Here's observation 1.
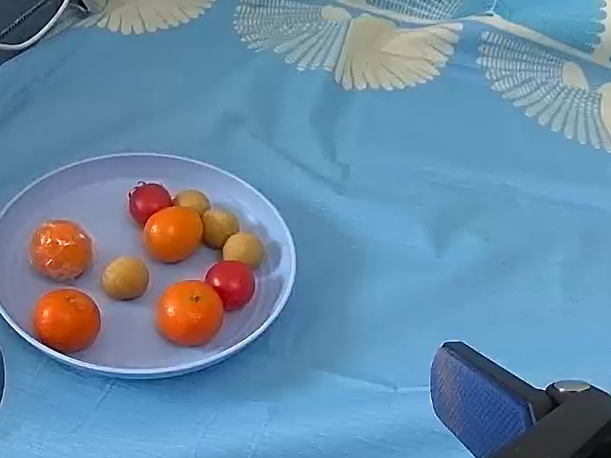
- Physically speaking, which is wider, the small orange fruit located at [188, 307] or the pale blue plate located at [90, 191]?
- The pale blue plate.
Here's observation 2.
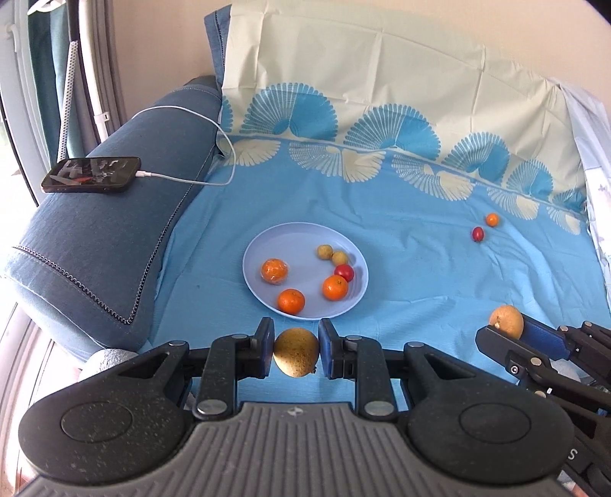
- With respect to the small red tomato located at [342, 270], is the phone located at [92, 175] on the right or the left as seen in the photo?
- Left.
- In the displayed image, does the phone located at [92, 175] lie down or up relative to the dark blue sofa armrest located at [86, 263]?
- Up.
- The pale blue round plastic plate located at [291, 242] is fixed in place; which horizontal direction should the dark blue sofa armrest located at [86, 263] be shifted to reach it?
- Right.
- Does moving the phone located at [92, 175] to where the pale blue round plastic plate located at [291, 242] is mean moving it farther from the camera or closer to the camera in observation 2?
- Farther.
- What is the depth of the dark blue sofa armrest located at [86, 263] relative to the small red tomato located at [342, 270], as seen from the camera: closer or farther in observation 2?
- Closer.
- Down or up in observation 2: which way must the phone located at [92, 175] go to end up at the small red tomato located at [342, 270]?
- Down.
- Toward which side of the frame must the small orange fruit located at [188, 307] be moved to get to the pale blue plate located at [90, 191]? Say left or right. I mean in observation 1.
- Left.
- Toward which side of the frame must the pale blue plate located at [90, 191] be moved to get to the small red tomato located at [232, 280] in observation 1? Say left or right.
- Right.
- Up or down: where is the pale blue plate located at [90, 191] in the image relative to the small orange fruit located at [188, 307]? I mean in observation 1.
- Up.
